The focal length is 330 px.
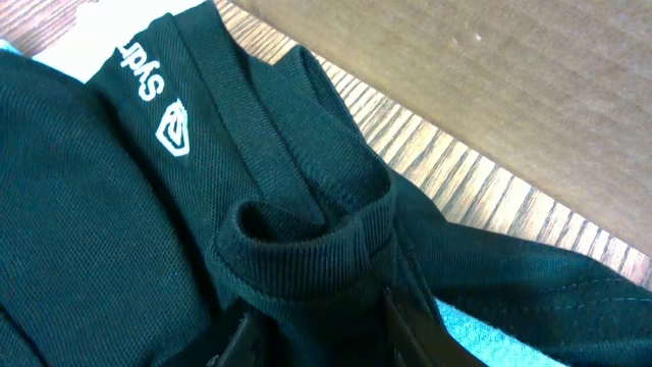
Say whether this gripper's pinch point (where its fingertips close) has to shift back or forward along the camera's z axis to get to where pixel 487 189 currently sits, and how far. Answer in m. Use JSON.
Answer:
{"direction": "forward", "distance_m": 0.043}

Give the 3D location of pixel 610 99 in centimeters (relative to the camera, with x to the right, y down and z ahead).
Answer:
(8.0, -2.3, 9.1)

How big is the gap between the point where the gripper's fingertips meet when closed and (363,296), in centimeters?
2.0

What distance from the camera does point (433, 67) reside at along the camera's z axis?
0.409 feet

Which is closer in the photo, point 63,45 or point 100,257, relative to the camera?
point 100,257

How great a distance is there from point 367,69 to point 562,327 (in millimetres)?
120

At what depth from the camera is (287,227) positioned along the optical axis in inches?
3.39

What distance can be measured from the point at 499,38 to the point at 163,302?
4.79 inches

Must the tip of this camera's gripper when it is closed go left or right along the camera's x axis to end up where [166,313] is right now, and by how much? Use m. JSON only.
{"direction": "left", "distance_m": 0.041}

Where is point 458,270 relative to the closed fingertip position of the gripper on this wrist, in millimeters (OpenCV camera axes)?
(44, -6, 12)

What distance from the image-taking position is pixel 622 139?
0.098 m

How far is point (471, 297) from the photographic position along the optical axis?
106 millimetres

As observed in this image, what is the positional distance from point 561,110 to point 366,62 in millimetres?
77

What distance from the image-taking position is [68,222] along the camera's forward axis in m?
0.089

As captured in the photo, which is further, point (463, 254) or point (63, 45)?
point (63, 45)

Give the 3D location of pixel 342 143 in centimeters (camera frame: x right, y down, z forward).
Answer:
(0.6, -1.2, 10.1)

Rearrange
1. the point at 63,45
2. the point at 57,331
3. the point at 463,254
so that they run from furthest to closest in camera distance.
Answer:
the point at 63,45, the point at 463,254, the point at 57,331

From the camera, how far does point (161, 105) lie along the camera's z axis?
0.105 m

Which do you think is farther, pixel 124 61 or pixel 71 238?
pixel 124 61

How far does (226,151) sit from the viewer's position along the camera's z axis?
3.82 inches

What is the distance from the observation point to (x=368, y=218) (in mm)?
82

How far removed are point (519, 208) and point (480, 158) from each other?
0.084 feet

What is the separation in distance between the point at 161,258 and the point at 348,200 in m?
0.054

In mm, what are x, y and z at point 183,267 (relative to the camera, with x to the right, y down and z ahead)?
(-38, 23, 90)

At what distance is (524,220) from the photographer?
0.132 meters

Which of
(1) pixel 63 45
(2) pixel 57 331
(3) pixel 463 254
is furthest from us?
(1) pixel 63 45

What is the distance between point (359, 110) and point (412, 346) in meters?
0.109
